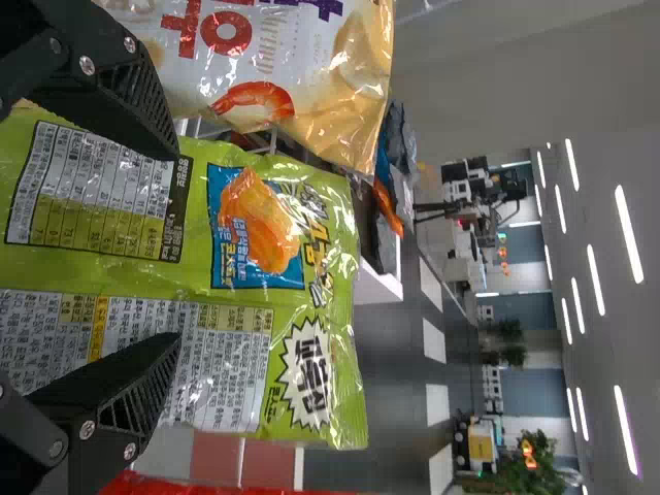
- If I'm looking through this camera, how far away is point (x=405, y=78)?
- It's roughly 180.7 cm from the lens.
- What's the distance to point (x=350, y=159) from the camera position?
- 26.9 cm from the camera.
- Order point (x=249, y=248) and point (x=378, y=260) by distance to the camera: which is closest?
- The closer one is point (x=249, y=248).
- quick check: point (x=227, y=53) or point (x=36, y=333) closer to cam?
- I'd say point (x=36, y=333).
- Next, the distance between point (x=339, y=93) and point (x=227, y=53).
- That's roughly 7.0 cm.
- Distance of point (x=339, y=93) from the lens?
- 25.4 cm or so.
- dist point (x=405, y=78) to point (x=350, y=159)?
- Around 171.2 cm, point to point.
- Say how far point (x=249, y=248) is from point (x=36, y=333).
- approx 9.2 cm
